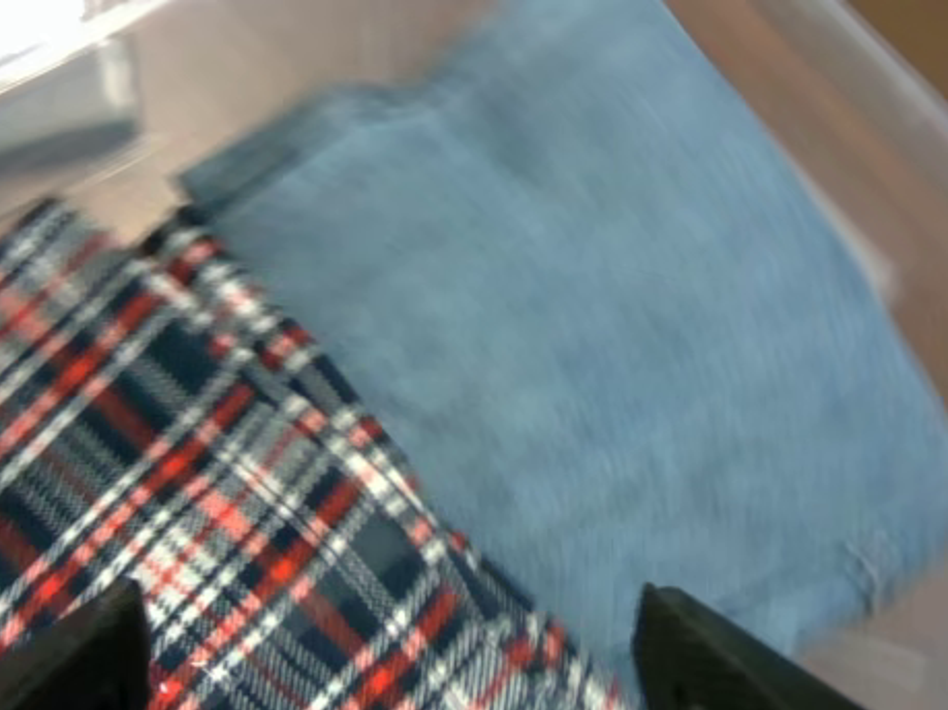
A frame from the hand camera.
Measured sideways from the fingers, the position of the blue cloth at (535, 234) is 39 millimeters right.
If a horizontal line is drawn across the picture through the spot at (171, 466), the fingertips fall below it.
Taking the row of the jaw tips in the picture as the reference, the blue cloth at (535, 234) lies above it.
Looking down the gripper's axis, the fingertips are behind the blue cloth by 136 millimeters.
